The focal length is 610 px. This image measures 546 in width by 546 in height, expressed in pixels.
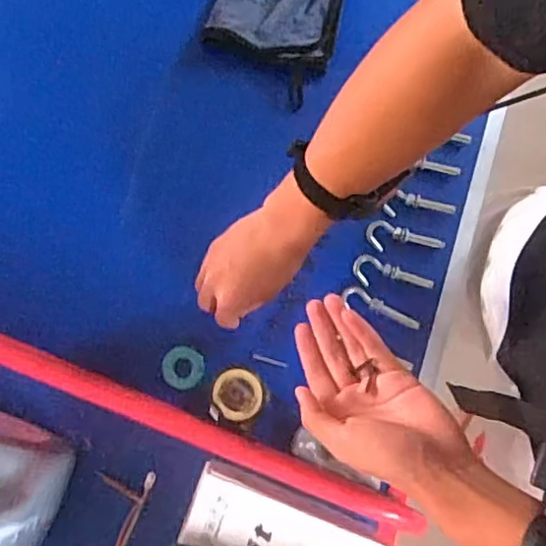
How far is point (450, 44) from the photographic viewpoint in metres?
0.356

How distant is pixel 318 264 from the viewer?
2.252 feet

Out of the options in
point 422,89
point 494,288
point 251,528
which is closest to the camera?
point 422,89

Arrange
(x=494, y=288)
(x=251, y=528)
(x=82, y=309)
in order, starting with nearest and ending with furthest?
(x=251, y=528) < (x=494, y=288) < (x=82, y=309)

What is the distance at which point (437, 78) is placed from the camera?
374 mm

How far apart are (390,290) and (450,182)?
147mm

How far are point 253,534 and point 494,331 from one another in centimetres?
31.9

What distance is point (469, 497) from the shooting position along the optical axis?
1.420 ft

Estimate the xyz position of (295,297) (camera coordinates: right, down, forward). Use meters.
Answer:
(0.024, 0.025, 0.681)

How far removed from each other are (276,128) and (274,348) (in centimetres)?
28.9

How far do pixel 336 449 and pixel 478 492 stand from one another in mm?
99

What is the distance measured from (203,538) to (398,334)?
0.287m

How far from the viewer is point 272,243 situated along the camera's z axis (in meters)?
0.541

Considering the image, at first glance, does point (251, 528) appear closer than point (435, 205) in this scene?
Yes

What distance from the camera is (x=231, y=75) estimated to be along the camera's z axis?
2.431ft

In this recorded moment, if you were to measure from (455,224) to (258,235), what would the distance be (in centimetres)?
26.6

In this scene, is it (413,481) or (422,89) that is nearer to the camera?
(422,89)

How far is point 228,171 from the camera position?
2.641 feet

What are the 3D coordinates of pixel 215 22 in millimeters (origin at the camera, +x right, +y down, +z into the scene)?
(-70, -307, 719)

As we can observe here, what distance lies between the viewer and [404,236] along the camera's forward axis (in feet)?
2.278

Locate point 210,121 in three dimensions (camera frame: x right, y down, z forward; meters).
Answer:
(-0.082, -0.198, 0.774)

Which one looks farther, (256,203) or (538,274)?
(256,203)

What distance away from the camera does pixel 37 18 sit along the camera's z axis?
2.606ft
